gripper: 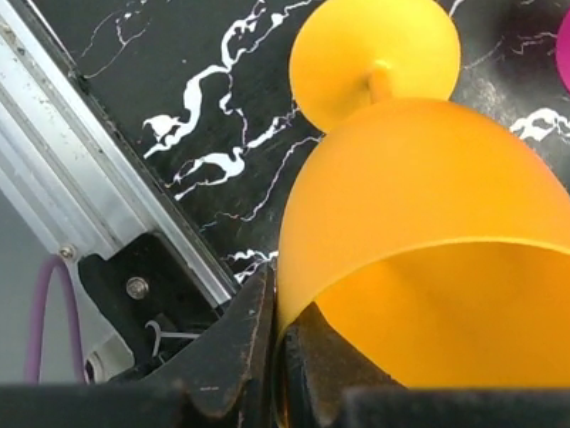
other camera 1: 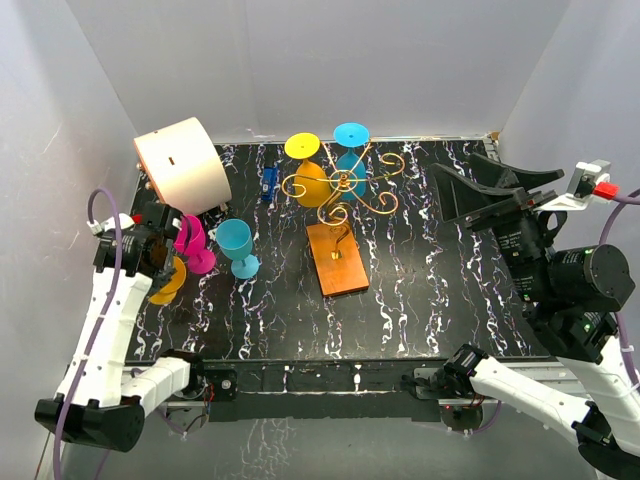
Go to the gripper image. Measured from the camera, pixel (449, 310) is 16.4 cm away.
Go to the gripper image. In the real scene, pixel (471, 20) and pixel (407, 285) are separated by 20.1 cm, point to point.
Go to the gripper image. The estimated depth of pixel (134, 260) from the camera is 37.7 cm.
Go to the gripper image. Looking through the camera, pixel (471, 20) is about 31.1 cm away.
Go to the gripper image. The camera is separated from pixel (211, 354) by 9.3 cm.
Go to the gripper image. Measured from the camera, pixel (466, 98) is 32.0 cm away.
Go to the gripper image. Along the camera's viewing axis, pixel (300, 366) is 8.8 cm out.
